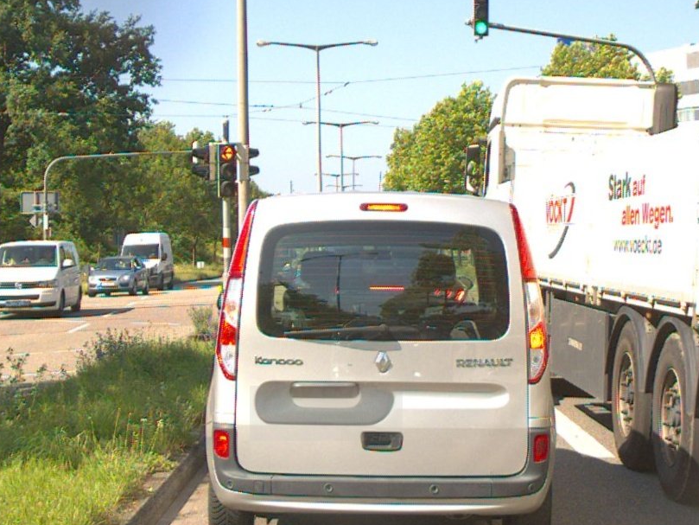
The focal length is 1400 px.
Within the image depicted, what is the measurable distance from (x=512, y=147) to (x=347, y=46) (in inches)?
1736

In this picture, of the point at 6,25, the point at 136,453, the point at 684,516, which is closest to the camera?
the point at 684,516

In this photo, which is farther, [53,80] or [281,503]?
[53,80]

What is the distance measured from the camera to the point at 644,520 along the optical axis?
791 cm

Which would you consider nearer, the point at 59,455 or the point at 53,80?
the point at 59,455

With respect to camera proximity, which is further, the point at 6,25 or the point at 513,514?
the point at 6,25

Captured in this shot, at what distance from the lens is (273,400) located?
669 centimetres

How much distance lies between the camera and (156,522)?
773 cm

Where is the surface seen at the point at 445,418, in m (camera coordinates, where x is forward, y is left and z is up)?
(6.63, -0.45, -0.70)

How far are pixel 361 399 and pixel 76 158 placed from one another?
6361 cm

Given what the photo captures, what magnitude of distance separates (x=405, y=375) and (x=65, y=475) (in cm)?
217

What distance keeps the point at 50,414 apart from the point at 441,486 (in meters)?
5.11

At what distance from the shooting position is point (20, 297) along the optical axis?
35.0 meters

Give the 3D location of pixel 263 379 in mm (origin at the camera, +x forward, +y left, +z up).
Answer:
(6696, 412, -534)

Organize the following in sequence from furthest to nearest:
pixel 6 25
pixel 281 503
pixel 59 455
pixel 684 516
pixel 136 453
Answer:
1. pixel 6 25
2. pixel 136 453
3. pixel 59 455
4. pixel 684 516
5. pixel 281 503

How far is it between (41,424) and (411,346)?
482cm

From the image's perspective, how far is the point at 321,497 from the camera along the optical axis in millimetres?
6621

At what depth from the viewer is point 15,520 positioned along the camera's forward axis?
247 inches

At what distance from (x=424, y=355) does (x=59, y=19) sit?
67.8 meters

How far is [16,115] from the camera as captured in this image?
69.2 meters

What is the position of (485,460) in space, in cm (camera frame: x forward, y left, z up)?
(666, -65, -90)

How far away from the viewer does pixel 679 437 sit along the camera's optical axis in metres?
8.91

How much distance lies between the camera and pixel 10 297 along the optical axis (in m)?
35.0
